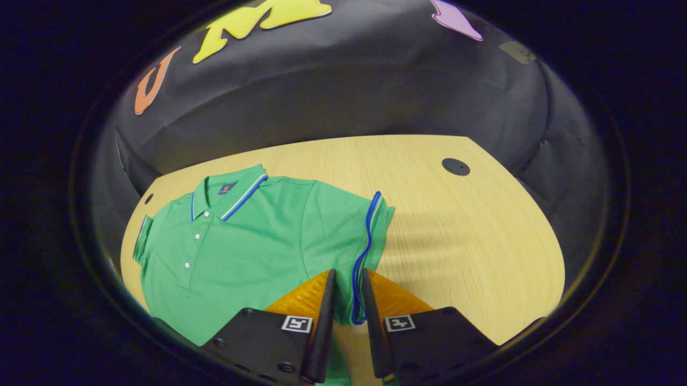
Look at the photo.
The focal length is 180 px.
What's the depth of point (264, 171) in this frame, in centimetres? about 27.6 centimetres
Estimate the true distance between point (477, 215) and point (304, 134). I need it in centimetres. about 35.3 centimetres
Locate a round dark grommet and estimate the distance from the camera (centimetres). (456, 166), 24.3 centimetres
